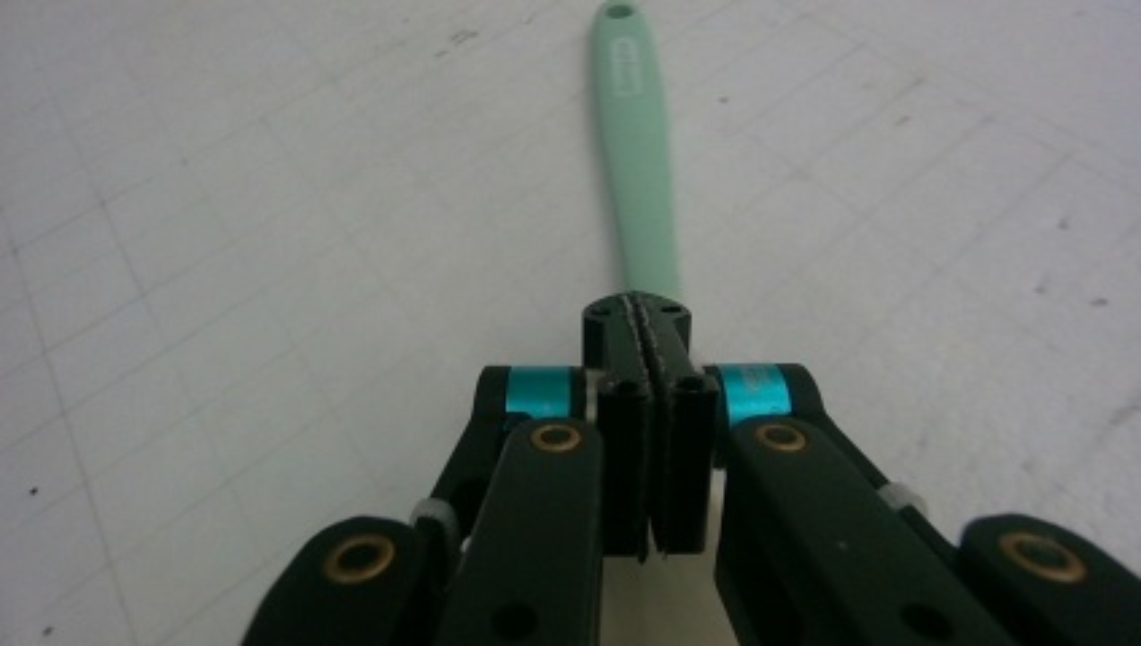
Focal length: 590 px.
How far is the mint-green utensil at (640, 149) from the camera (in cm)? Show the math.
Actual size ≈ 1.7 cm
Endpoints: (601, 153), (668, 147)
Apparent size = √((668 − 601)² + (153 − 147)²) = 67 px
Distance from the camera = focal length × actual size / apparent size = 590 × 1.7 / 67 = 15.0 cm
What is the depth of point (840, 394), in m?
0.114
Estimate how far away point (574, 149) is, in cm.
15.3
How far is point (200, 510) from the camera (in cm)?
11.4
